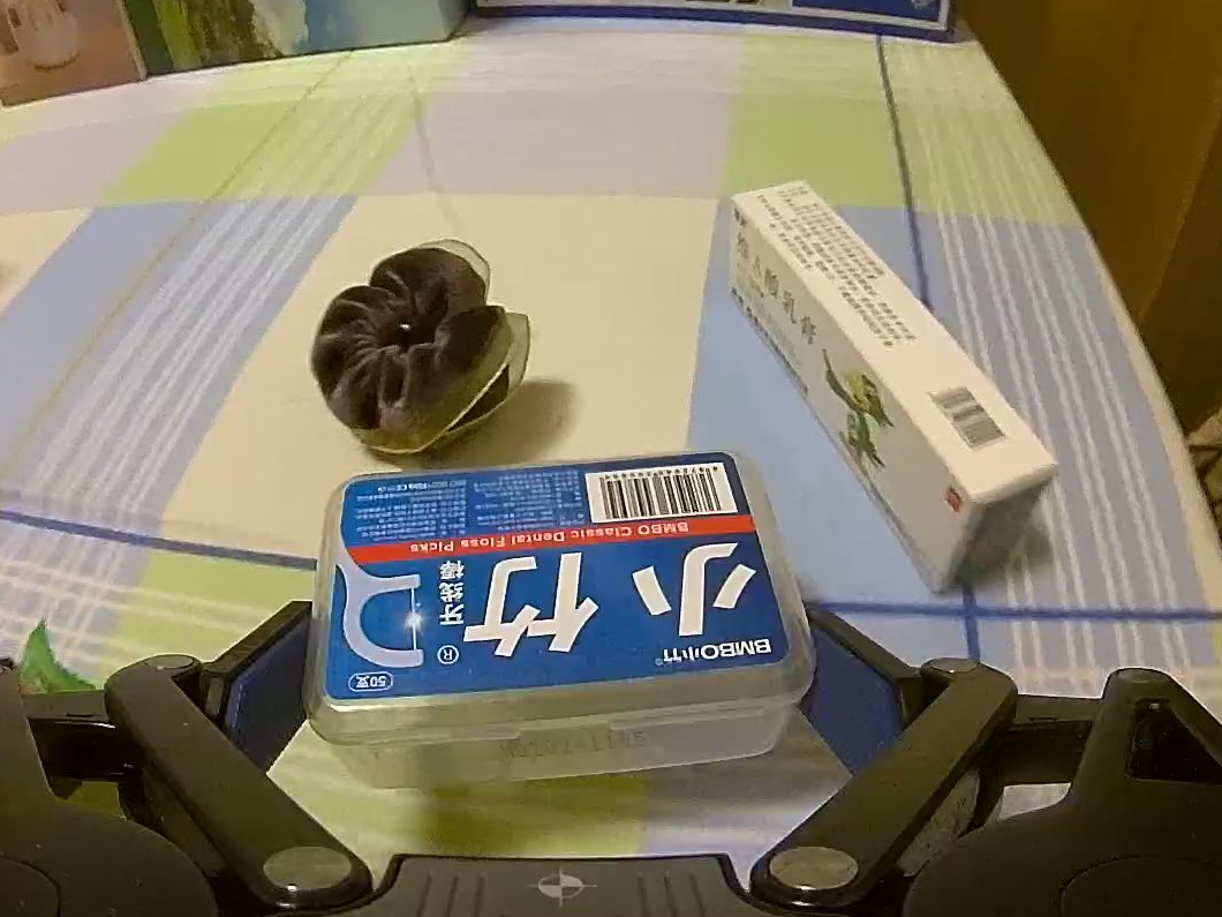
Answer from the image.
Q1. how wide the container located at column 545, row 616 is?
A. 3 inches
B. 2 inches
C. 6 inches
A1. B.

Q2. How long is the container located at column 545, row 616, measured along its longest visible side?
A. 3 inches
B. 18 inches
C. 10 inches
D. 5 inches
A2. A.

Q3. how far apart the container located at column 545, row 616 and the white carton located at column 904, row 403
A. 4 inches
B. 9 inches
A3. A.

